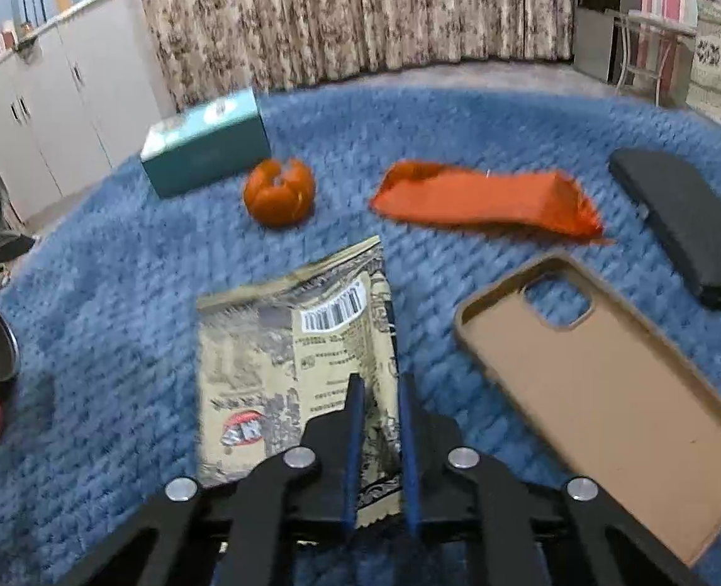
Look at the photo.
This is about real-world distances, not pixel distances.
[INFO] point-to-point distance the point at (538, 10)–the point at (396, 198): 288 centimetres.
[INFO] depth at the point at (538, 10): 199 centimetres.
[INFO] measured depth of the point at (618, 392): 13 centimetres.
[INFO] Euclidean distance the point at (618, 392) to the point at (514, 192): 13 centimetres.
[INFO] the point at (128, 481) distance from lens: 14 centimetres.
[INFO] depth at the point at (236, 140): 29 centimetres.
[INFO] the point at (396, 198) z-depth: 25 centimetres.
